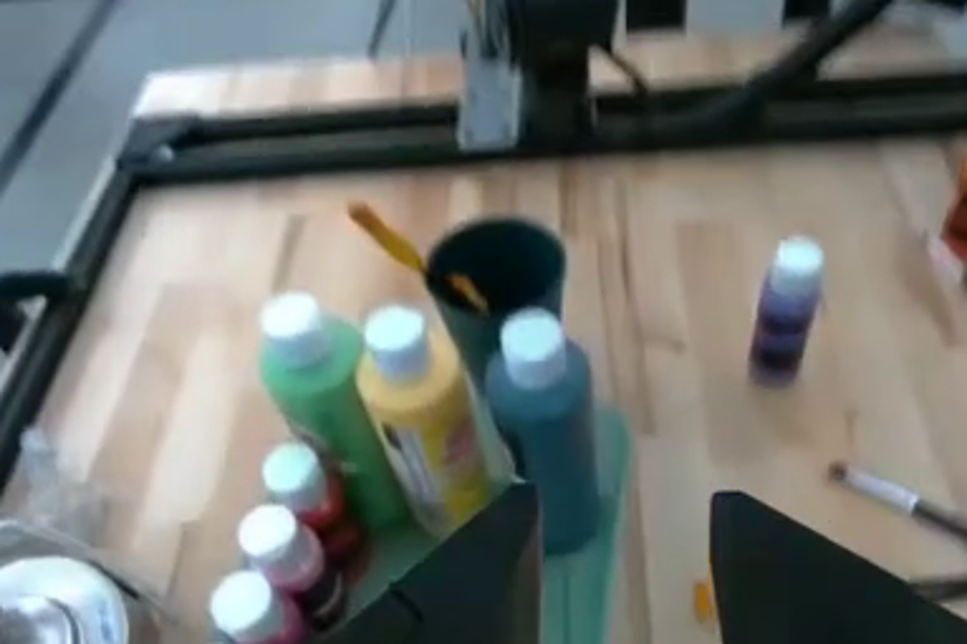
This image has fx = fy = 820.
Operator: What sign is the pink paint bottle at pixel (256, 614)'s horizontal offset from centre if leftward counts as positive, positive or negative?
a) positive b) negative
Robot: a) positive
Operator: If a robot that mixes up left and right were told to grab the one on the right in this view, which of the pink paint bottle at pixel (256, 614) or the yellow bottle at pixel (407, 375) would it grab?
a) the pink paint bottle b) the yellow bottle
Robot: a) the pink paint bottle
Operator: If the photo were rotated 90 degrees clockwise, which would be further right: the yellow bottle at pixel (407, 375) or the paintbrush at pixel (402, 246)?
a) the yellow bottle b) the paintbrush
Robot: b) the paintbrush
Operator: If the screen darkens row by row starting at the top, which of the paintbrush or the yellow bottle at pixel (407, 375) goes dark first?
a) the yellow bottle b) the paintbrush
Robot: b) the paintbrush
